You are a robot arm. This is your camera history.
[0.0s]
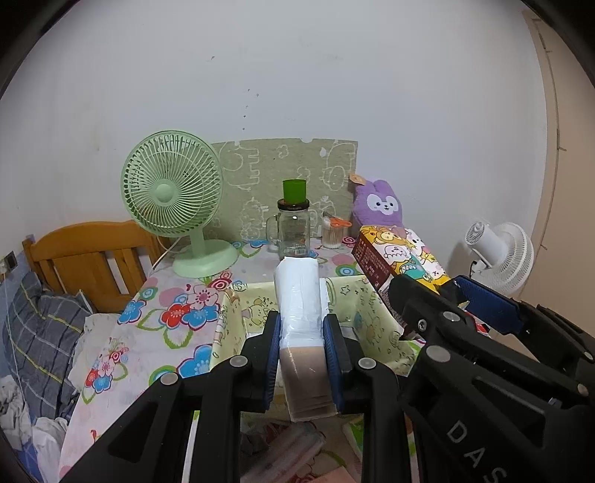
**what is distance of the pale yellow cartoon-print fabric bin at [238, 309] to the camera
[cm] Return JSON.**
{"value_cm": 29.3}

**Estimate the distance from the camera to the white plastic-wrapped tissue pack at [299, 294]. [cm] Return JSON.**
{"value_cm": 12.3}

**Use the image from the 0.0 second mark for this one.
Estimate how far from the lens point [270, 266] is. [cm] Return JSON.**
{"value_cm": 52.7}

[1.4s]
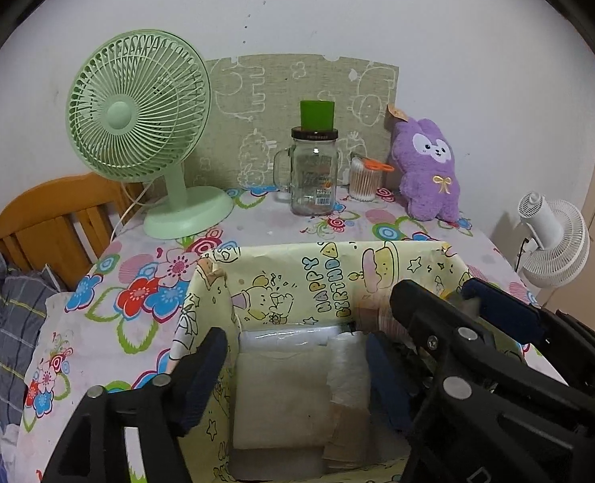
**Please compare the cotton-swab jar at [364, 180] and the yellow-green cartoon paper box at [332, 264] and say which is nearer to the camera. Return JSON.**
{"value": "yellow-green cartoon paper box"}

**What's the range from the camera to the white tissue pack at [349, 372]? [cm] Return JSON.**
{"value_cm": 14.3}

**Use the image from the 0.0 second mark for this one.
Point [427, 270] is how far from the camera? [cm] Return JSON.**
{"value_cm": 12.2}

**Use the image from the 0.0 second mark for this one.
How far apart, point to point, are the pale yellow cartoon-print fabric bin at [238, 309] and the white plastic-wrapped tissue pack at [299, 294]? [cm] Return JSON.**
{"value_cm": 19.5}

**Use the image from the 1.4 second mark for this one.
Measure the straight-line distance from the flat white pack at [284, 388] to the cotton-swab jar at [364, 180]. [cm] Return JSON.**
{"value_cm": 38.8}

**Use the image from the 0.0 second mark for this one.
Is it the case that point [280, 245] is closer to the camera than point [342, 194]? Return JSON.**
{"value": true}

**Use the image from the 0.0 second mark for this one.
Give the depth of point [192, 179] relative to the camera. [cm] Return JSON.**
{"value_cm": 34.9}

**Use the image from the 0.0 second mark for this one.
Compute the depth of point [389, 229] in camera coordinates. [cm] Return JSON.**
{"value_cm": 14.6}

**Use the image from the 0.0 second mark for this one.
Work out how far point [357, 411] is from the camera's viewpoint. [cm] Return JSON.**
{"value_cm": 6.2}

